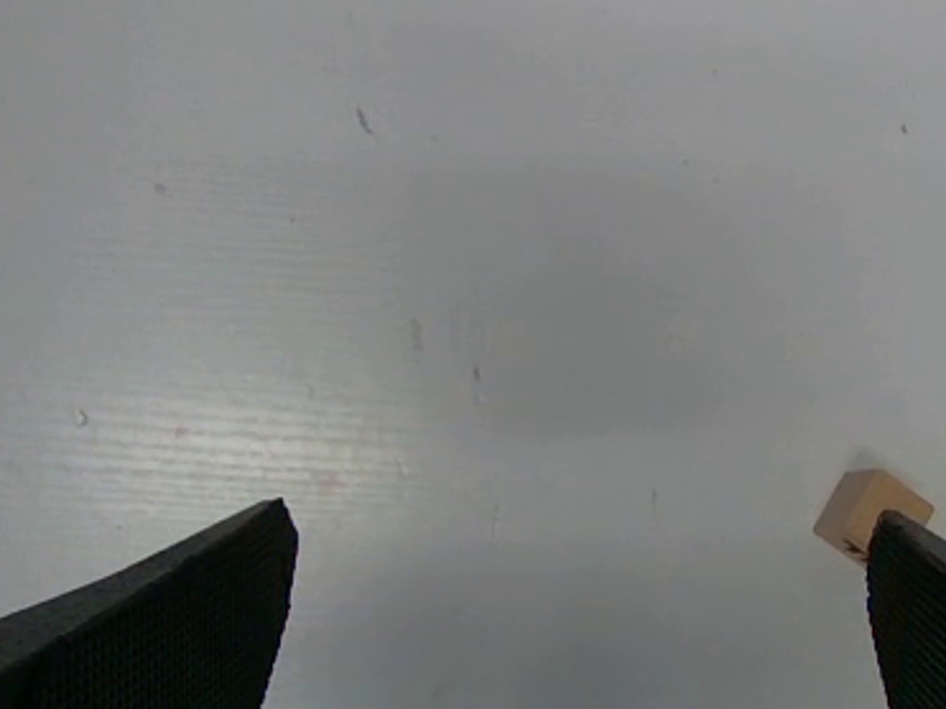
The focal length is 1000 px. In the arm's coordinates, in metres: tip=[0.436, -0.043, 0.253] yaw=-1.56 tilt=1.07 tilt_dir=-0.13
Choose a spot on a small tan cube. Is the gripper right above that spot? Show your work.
Small tan cube: at (840, 531)
Where the gripper would land: (450, 555)
Gap right in the picture ≈ 0.152 m
Gap up in the picture ≈ 0.011 m
Picture right, in the arm's axes = (cos(yaw), sin(yaw)) = (cos(-1.56), sin(-1.56)) = (0.011, -1.000)
Picture up, in the arm's axes = (-sin(yaw), cos(yaw)) = (1.000, 0.011)
Move = gap right × picture right + gap up × picture up = 0.152 × (0.011, -1.000) + 0.011 × (1.000, 0.011) = (0.013, -0.152) m
Goal = tip + move = (0.436, -0.043) + (0.013, -0.152) = (0.449, -0.195) m
Distance to move = √(0.013² + (-0.152)²) = 0.153 m
Lined up (within 0.02 m)? 0.153 ≥ 0.02, so no
